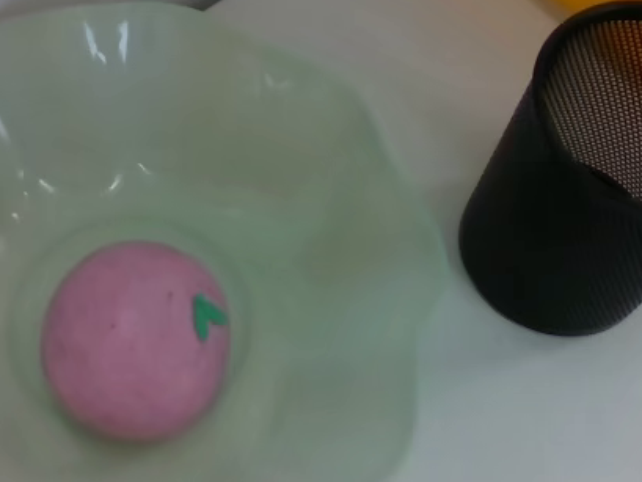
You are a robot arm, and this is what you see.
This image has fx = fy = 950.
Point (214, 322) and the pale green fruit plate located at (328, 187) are 7.8 cm apart.
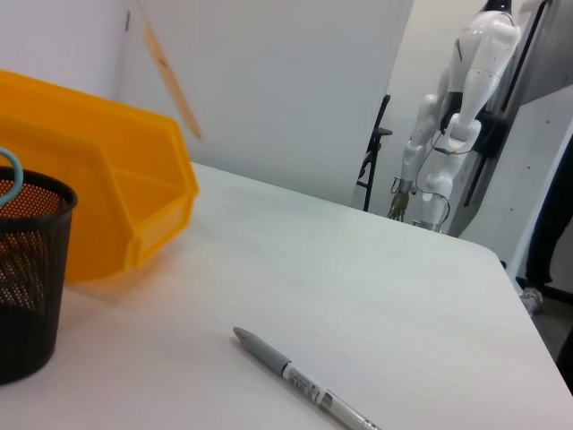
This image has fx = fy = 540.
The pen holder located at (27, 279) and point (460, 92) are 185.1 cm apart.
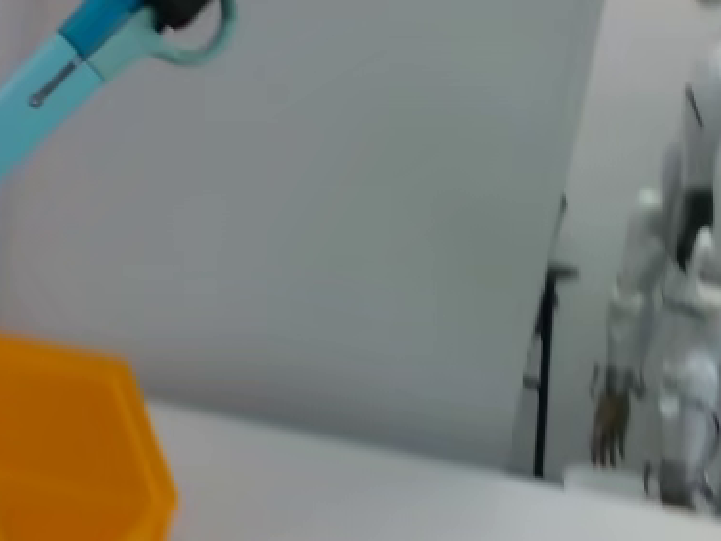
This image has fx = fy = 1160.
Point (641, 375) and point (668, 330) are 40.1 cm apart.
